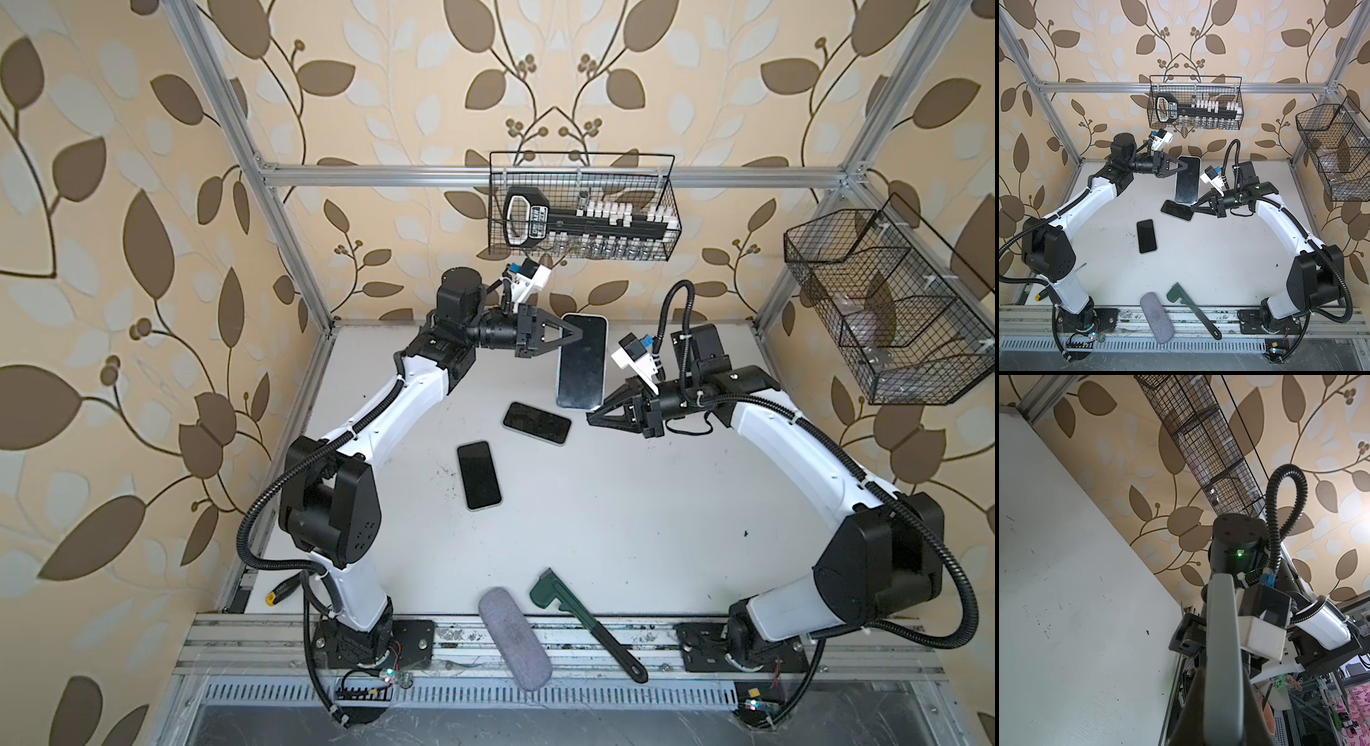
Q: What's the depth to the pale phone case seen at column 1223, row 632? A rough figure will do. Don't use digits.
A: seven centimetres
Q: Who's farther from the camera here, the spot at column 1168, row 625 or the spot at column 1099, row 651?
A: the spot at column 1168, row 625
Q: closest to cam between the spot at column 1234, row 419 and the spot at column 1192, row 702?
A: the spot at column 1192, row 702
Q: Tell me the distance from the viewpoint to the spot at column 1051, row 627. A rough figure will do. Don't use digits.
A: forty-two centimetres
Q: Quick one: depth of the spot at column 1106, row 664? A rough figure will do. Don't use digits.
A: forty-seven centimetres
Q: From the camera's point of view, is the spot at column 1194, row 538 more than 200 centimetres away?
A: no
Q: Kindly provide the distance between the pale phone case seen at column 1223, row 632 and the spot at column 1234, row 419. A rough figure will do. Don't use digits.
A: sixty centimetres
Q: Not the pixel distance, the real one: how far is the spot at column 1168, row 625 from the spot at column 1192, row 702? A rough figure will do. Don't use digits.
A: sixty-two centimetres
